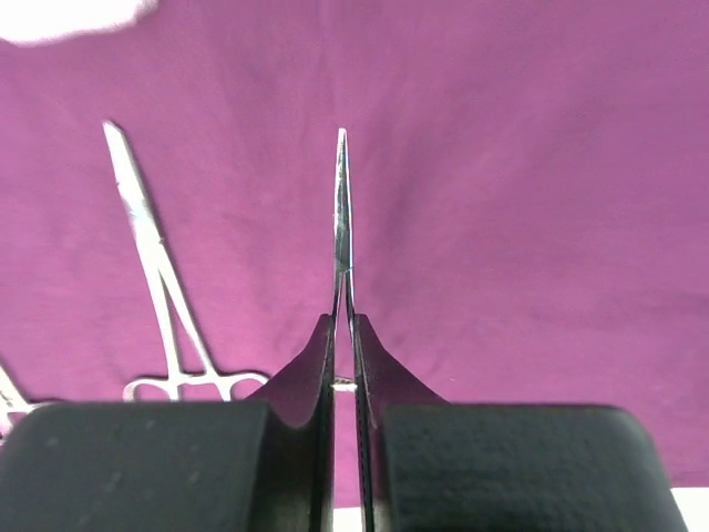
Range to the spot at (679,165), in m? Its depth is about 0.150 metres.
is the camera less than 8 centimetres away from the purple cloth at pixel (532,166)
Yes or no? No.
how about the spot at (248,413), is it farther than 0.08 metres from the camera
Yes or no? No.
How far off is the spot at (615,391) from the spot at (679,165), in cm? 10.9 centimetres
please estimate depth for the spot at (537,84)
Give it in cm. It's roughly 13.7 centimetres from the lens.
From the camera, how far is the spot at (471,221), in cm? 16.0 centimetres, roughly.
